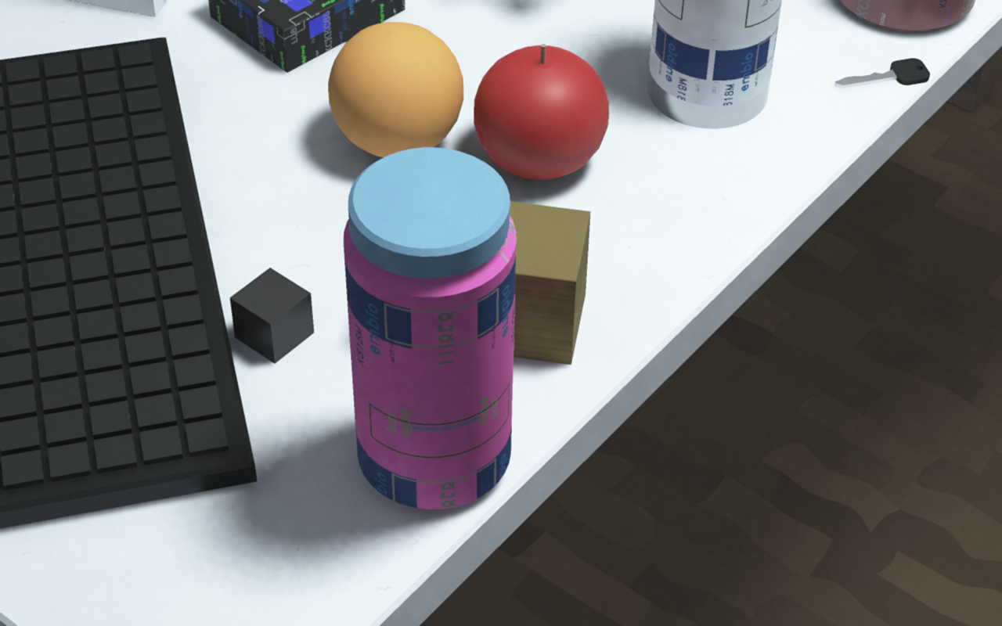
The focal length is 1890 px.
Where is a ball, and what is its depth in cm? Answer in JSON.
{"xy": [395, 88], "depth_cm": 89.3}
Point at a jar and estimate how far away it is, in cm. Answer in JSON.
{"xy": [431, 325], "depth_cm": 70.0}
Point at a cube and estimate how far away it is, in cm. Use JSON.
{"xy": [272, 314], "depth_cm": 82.8}
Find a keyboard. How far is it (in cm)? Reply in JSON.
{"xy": [107, 293], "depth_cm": 84.8}
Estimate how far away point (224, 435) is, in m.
0.790
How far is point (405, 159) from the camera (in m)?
0.713
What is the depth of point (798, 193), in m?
0.926
